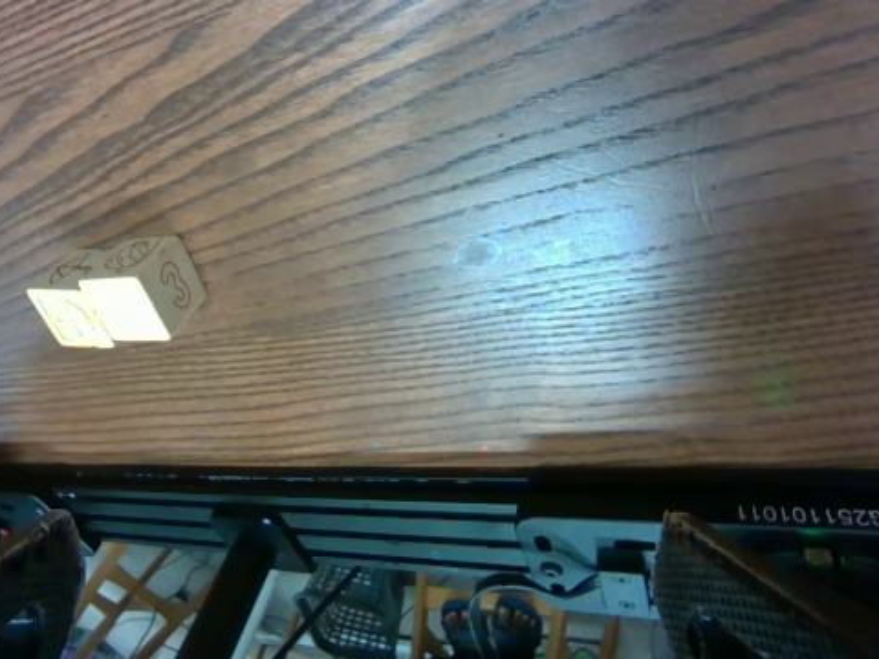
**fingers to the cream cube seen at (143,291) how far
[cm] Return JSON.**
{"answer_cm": 15.2}

